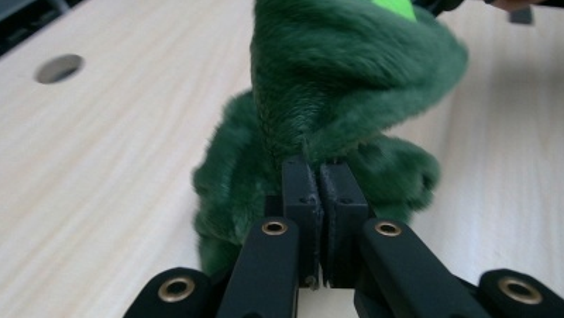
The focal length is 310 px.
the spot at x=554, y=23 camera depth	0.303 m.
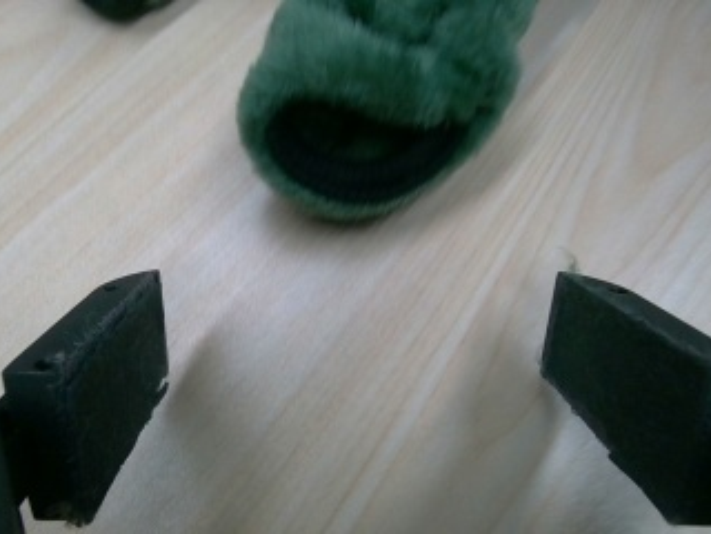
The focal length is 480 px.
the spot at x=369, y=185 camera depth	0.111 m.
